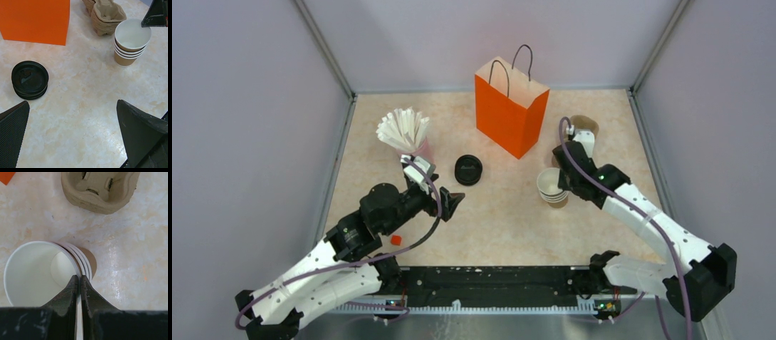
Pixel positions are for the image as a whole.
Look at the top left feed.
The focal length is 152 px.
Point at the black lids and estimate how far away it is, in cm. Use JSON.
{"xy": [29, 79], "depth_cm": 39.4}
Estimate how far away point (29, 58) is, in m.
0.48
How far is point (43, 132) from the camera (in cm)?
38.3
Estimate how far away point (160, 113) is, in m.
0.44
